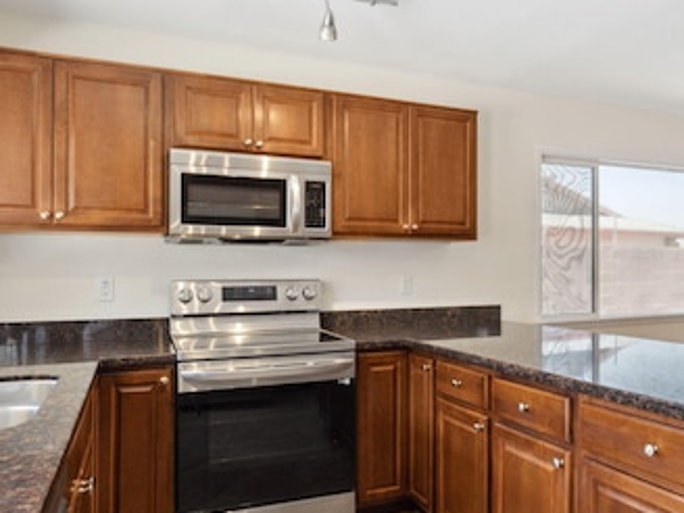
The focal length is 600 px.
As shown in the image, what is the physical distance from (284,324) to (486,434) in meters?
1.27

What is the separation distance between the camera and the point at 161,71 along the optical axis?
2841 millimetres

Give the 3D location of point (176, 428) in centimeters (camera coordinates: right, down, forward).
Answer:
(-65, 70, 249)

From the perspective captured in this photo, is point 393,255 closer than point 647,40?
No

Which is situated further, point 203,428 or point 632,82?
point 632,82

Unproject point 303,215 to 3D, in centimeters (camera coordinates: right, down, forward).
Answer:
(-17, -19, 294)

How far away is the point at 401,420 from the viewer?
2829mm

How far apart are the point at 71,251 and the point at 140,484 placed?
1.17 metres

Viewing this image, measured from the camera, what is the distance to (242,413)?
253 cm

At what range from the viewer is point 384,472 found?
2.82 m

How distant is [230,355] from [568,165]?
2.72 meters

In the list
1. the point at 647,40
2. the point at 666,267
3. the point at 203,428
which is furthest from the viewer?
the point at 666,267

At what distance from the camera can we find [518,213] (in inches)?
150

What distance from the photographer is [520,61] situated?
330 cm

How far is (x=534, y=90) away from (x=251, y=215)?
2.11 meters

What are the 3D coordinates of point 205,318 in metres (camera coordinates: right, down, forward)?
(-0.66, 0.31, 3.06)

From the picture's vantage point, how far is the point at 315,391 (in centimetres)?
263

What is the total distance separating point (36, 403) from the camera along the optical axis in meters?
1.96

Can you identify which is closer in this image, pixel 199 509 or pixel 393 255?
pixel 199 509

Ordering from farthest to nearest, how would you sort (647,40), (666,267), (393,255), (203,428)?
1. (666,267)
2. (393,255)
3. (647,40)
4. (203,428)

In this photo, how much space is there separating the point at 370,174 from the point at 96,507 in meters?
1.92

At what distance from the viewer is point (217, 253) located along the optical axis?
3.21 meters

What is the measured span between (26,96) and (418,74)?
201 cm
